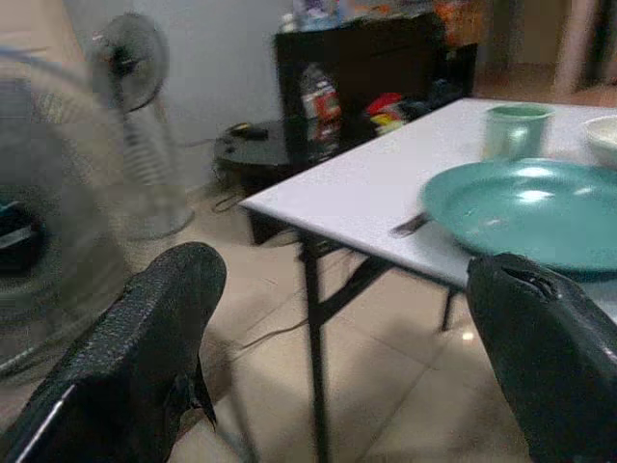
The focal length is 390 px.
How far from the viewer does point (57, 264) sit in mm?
505

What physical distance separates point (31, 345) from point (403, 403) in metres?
0.78

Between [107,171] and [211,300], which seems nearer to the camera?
[211,300]

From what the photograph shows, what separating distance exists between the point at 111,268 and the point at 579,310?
59.9 cm

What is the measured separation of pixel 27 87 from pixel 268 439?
0.80m

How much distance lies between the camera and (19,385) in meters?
0.59

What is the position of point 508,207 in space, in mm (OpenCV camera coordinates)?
(220, -27, 435)

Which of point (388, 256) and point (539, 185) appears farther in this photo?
point (539, 185)

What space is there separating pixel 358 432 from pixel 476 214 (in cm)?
67.7

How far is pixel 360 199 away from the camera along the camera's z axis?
495 mm

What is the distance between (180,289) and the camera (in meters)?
0.08

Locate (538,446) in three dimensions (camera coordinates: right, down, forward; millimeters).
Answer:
(42, 39, 72)

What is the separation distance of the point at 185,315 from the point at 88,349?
2.0 centimetres

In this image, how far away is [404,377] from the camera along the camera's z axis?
3.269ft

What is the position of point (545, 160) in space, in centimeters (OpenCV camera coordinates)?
(28.0, -8.5, 46.5)

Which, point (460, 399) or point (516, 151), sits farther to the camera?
point (460, 399)

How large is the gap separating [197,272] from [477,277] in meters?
0.07

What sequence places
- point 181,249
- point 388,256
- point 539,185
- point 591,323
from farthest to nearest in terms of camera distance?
point 539,185
point 388,256
point 181,249
point 591,323

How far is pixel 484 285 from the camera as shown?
0.296 feet

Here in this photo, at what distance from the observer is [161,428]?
0.07m

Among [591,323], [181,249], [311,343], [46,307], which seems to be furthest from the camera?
[311,343]

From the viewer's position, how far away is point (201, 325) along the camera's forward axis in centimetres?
8.6

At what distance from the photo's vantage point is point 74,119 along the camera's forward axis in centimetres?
48.5
